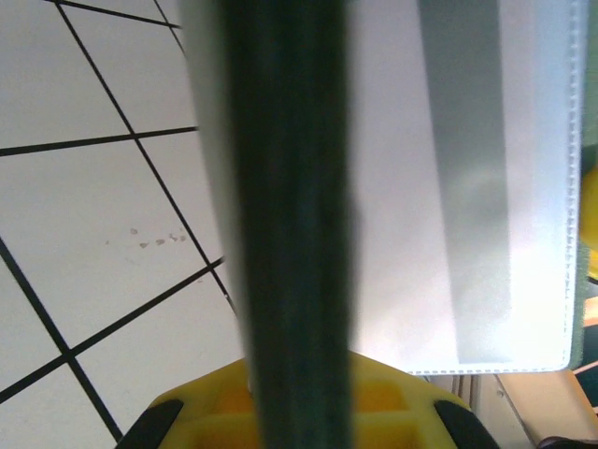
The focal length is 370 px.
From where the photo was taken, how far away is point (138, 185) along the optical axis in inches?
9.05

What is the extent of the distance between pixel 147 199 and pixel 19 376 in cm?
11.5

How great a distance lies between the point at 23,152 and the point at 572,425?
834 millimetres

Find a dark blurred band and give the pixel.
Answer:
(294, 207)

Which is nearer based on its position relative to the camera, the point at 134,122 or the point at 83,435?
the point at 83,435

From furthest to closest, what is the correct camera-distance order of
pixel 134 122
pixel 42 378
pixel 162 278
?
pixel 134 122
pixel 162 278
pixel 42 378

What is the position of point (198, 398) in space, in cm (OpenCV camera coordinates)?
(-1.7, 3.0, 6.5)

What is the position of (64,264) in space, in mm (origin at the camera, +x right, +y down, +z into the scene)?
(-113, 18, 177)

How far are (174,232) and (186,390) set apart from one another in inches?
7.12

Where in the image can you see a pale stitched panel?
(505,187)

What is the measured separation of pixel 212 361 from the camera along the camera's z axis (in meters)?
0.220

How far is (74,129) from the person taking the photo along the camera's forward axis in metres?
0.211

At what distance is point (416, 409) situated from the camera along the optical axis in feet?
0.202

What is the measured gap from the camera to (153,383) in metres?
0.188

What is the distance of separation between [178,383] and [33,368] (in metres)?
0.070

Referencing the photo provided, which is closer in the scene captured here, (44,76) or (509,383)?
(44,76)

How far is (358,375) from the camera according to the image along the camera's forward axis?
0.072m

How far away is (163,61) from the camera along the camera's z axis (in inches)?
11.69

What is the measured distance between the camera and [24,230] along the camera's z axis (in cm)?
17.0
